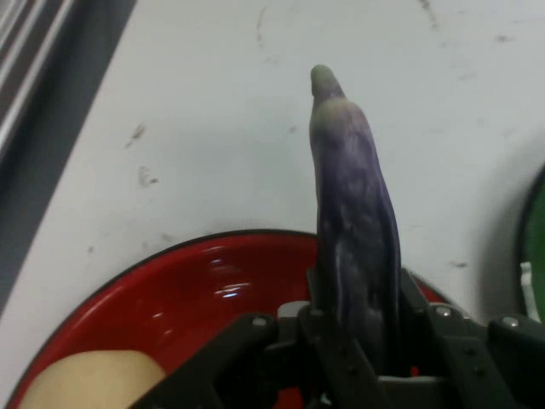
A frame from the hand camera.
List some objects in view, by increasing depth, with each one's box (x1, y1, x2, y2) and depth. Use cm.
1. pale yellow potato: [19, 351, 165, 409]; 21.3 cm
2. red bowl: [7, 231, 316, 409]; 26.6 cm

